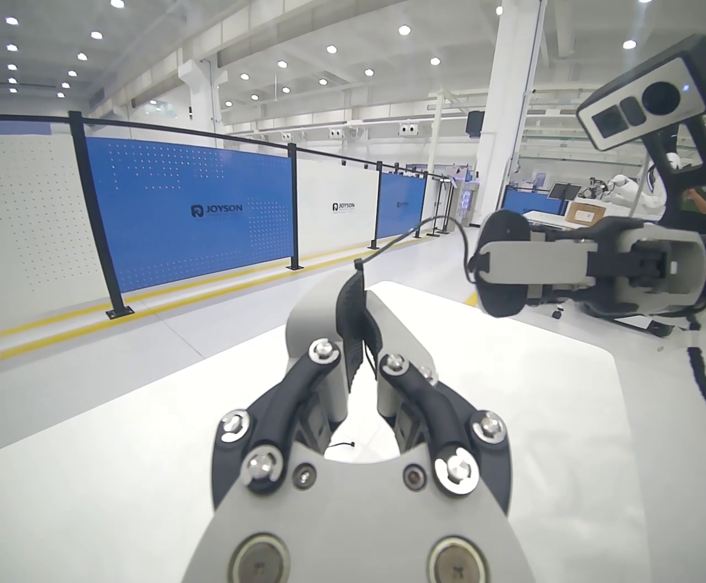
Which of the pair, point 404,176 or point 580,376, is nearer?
point 580,376

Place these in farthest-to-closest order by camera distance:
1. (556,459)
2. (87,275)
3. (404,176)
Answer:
(404,176)
(87,275)
(556,459)

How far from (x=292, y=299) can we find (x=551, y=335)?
5.716ft

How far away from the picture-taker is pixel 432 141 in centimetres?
535.3

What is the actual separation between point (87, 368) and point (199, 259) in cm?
101.3

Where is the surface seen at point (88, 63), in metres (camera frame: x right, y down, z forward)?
(-5.454, -4.590, 4.626)

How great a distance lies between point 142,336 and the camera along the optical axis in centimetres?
148.3

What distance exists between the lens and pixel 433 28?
4767 mm

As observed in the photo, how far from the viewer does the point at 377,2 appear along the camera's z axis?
4.50 meters

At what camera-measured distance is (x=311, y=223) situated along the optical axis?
2751 mm

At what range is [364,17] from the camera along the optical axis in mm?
4900

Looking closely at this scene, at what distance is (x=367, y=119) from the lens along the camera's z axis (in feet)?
18.46

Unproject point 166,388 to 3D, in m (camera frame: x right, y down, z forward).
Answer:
(-0.281, 0.141, 0.372)

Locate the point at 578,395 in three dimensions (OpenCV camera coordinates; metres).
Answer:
(0.359, 0.169, 0.412)

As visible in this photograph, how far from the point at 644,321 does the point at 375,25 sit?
21.620ft

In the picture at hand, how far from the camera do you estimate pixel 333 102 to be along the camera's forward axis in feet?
18.56

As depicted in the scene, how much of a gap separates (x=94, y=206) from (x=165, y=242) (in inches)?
16.59

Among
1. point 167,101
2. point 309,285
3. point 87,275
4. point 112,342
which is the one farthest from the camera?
point 167,101

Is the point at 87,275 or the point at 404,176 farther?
the point at 404,176

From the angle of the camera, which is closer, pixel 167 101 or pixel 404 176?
pixel 404 176

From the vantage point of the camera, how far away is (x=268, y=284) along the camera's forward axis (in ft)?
7.54

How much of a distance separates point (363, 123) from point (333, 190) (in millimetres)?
3775

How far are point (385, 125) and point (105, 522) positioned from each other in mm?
6676
